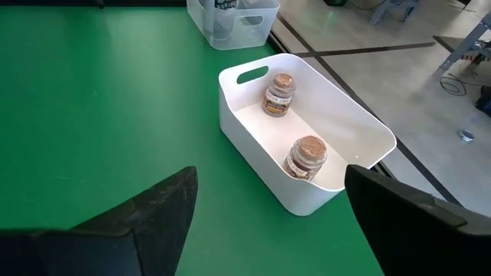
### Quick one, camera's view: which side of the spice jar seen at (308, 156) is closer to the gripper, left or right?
Left

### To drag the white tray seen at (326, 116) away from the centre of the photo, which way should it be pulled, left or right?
Right

